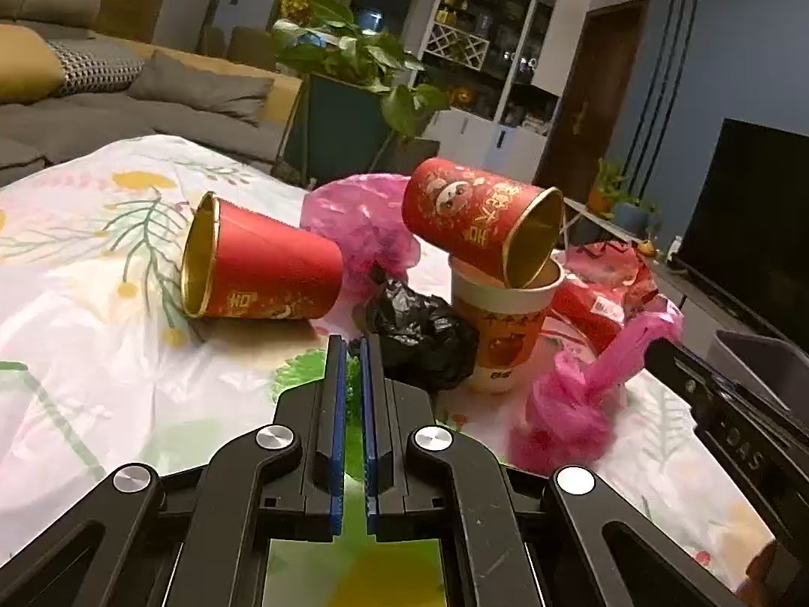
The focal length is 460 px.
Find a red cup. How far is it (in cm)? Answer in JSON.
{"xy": [245, 265], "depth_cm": 22.7}
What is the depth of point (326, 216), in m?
0.293
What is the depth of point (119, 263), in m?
0.247
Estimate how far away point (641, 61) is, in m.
2.823
